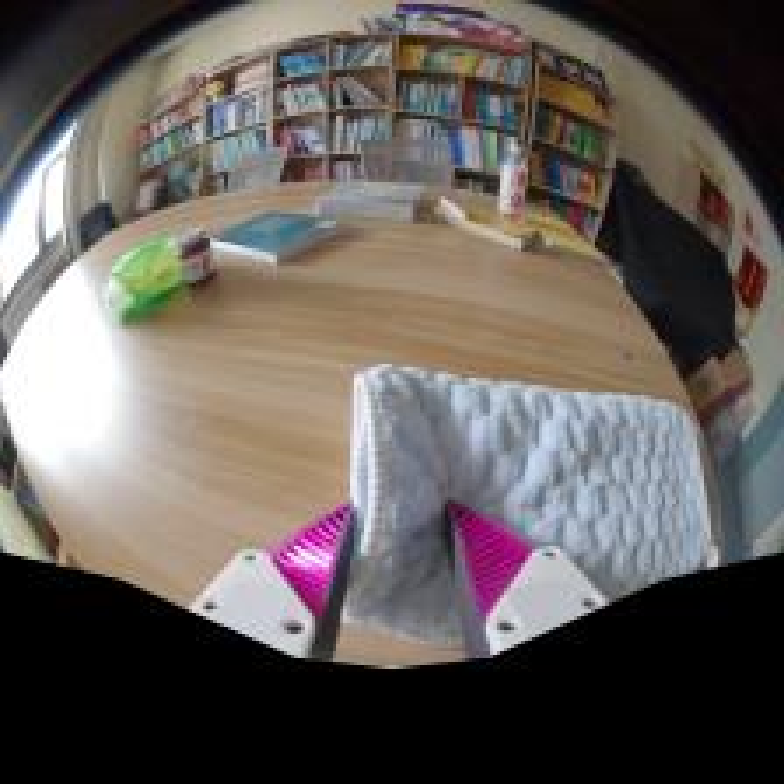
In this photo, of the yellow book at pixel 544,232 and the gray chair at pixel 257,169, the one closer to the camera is the yellow book.
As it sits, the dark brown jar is 0.09 m tall.
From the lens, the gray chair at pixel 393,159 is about 1.13 m away.
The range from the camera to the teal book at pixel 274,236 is 0.47 m.
